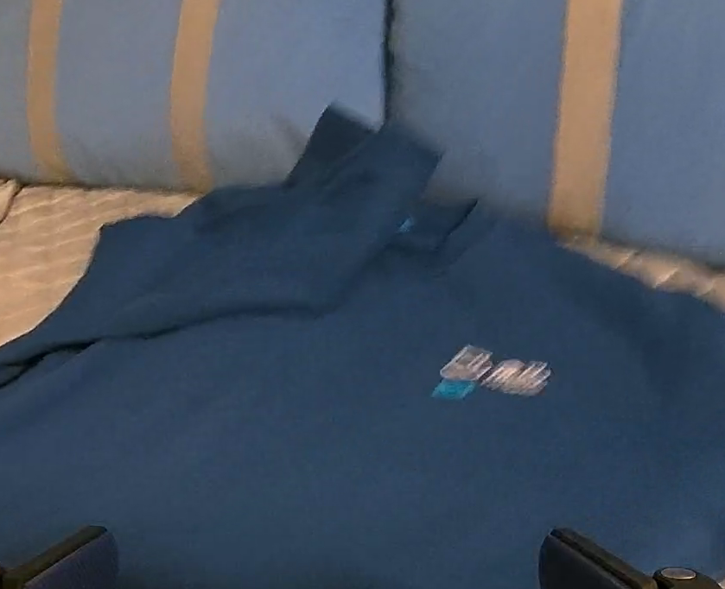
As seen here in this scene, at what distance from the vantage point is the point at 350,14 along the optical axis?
0.576m

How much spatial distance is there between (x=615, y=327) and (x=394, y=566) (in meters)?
0.241

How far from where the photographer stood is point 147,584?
0.840 feet

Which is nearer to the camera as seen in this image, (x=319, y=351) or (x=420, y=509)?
(x=420, y=509)

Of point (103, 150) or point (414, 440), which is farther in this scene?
point (103, 150)

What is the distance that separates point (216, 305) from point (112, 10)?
1.335ft

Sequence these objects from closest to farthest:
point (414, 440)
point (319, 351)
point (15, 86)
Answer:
1. point (414, 440)
2. point (319, 351)
3. point (15, 86)

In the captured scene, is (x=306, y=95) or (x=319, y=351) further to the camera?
(x=306, y=95)

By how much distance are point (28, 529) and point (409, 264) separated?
1.091 ft

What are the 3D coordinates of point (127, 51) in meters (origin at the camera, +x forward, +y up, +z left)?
(0.624, 0.265, 0.244)

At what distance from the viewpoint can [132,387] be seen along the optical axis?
381 millimetres

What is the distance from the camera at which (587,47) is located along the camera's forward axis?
483 mm

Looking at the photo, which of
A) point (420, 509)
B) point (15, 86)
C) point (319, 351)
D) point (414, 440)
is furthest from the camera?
point (15, 86)

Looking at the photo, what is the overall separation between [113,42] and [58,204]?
207 millimetres

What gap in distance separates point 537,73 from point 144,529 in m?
0.448

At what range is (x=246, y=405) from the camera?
1.218 feet

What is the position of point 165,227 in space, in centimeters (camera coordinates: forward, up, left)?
(57.2, 6.4, 17.8)

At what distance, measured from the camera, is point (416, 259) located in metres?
0.507

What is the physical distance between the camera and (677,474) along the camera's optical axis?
0.977 ft

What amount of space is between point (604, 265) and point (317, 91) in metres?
0.302

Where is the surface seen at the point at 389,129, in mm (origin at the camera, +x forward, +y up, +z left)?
(526, 138, -23)

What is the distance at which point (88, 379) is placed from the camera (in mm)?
388

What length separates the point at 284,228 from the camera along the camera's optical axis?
0.505 metres
